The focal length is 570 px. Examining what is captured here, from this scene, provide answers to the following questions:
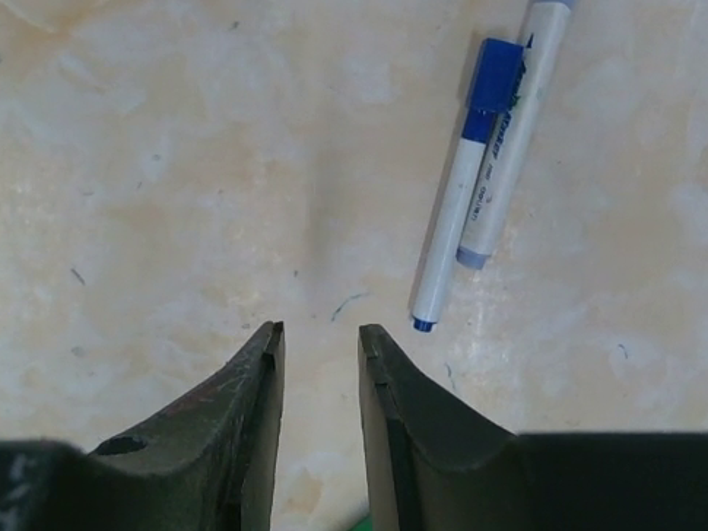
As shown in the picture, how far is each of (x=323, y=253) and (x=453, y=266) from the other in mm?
48

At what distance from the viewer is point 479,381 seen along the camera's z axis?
228mm

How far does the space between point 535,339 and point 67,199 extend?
185mm

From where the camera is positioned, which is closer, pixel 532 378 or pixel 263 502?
pixel 263 502

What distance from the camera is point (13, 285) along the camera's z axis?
21.6cm

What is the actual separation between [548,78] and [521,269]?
0.069 meters

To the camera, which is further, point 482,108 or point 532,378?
point 532,378

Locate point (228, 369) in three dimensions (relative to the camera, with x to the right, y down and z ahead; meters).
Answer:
(-0.023, 0.019, 0.104)

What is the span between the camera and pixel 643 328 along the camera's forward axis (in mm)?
223

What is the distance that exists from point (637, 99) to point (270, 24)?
131mm

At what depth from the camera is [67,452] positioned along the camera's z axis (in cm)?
3.8

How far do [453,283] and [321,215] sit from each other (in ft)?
0.183

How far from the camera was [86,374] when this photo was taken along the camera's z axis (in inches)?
8.89

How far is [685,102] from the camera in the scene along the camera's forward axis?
20.2cm

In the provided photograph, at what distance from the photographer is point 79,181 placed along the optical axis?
20.6 centimetres

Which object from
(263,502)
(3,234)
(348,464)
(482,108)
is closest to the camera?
(263,502)

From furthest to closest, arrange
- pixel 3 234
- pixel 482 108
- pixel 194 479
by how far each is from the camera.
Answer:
pixel 3 234, pixel 482 108, pixel 194 479

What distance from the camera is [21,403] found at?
0.750 feet

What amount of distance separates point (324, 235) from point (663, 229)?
0.125 m

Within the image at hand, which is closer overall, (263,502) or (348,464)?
(263,502)

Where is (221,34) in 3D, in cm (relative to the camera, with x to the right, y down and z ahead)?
(-4.6, -8.0, 19.4)

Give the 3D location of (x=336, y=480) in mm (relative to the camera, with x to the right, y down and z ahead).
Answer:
(-7, 89, 239)

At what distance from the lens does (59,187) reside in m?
0.206
